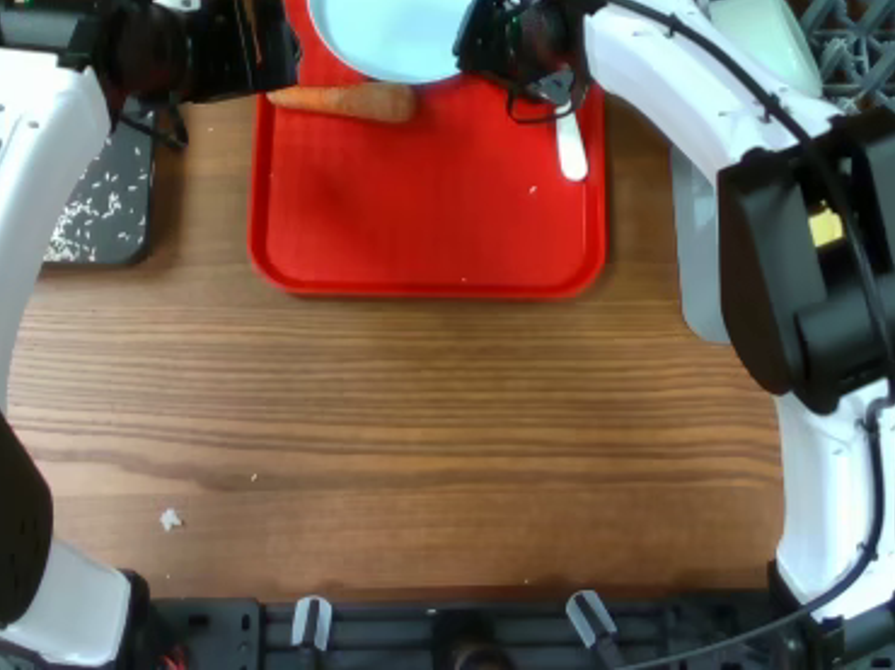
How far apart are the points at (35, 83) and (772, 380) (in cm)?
38.8
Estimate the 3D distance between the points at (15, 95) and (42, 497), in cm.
18.3
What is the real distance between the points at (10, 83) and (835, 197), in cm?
40.9
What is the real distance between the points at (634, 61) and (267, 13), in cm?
24.8
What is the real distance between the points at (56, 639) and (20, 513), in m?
0.172
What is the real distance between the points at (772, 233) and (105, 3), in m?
0.342
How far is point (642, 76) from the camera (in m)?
0.636
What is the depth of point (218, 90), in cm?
71.6
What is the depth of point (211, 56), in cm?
71.3
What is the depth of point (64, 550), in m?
0.590
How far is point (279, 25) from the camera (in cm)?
72.2
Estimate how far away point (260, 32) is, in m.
0.726
